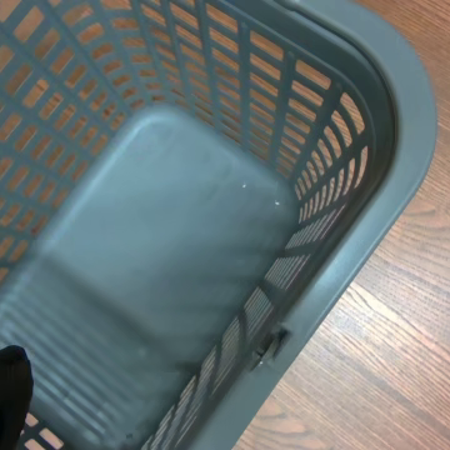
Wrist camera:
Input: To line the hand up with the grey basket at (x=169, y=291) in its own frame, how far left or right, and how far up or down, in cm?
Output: It's 8 cm left and 19 cm down.
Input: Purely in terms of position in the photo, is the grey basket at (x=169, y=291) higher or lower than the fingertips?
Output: In the photo, the grey basket at (x=169, y=291) appears higher than the fingertips.
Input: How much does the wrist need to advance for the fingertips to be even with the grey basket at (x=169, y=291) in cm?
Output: 30 cm or so.
